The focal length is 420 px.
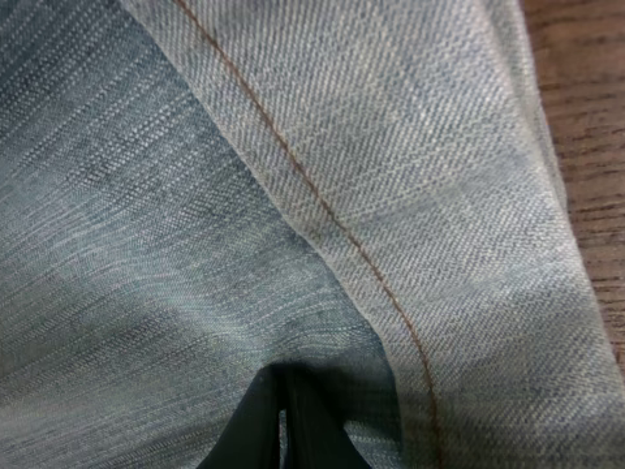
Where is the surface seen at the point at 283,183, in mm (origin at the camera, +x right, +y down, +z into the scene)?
(-6, -10, 78)

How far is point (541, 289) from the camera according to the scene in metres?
0.078

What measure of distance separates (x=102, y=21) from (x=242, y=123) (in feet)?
0.103

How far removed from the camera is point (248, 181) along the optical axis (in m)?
0.080

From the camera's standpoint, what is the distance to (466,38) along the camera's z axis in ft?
0.214

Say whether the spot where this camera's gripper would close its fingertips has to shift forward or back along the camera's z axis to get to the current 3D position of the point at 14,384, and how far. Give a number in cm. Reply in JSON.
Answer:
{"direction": "forward", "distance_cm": 1.9}

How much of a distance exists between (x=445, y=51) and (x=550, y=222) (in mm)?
34

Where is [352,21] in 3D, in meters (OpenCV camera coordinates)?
(0.006, -0.034, 0.066)

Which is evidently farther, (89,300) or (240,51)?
(89,300)

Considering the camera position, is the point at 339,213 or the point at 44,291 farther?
the point at 44,291

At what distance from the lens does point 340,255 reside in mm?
81

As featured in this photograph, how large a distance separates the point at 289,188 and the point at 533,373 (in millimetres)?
58

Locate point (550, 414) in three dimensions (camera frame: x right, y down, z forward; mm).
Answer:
(46, 35, 84)

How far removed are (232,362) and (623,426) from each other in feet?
0.259

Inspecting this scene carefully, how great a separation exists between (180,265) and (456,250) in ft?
0.181

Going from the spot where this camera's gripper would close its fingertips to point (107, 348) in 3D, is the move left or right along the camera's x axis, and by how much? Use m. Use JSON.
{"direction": "left", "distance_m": 0.046}

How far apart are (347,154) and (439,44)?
0.022 metres

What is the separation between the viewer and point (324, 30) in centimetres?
6.8

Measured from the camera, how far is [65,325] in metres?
0.102

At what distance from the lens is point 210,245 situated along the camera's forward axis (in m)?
0.086

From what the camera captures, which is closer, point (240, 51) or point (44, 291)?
point (240, 51)

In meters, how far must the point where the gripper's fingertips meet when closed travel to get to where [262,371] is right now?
0.011

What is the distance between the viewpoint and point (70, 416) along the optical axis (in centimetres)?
11.4

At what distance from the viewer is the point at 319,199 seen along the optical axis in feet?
0.255

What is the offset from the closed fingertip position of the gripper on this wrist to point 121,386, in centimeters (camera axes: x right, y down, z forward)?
(-4.4, 0.4, 1.1)
